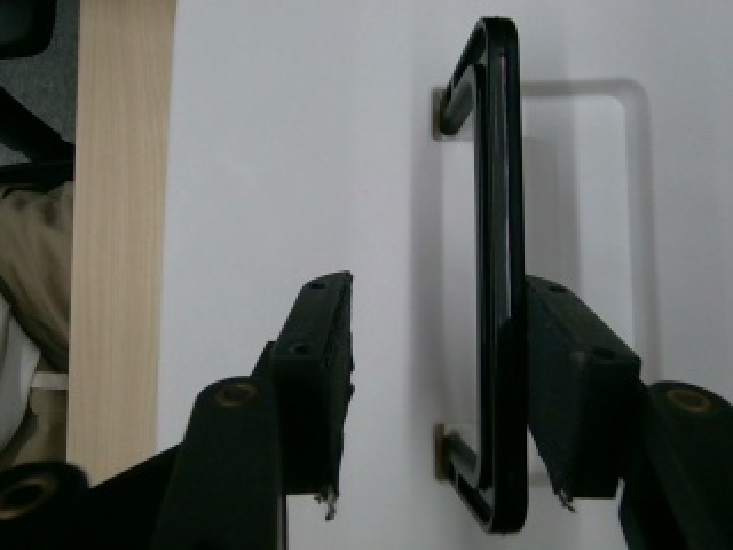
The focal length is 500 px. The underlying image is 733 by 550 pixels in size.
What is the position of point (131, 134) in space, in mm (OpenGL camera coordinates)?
(-149, 90, -319)

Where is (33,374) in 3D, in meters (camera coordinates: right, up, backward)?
(-0.257, -0.077, -0.390)

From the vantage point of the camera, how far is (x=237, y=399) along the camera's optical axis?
0.069 meters

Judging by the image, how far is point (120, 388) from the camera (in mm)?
306

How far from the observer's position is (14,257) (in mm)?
405

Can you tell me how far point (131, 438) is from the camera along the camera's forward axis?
0.302 m

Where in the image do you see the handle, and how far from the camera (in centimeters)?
(500, 230), 9.2 centimeters

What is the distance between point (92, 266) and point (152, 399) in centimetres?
9.2

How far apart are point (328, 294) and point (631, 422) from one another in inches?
2.14

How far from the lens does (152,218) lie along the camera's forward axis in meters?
0.313

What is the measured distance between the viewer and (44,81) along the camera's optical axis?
1106mm

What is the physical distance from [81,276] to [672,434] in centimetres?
33.5

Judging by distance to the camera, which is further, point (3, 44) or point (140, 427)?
point (3, 44)

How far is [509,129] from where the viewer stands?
3.69 inches

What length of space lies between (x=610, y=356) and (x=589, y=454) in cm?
1.6

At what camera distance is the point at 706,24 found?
0.560ft

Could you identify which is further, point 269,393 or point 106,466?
point 106,466

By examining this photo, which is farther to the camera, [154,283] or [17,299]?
[17,299]
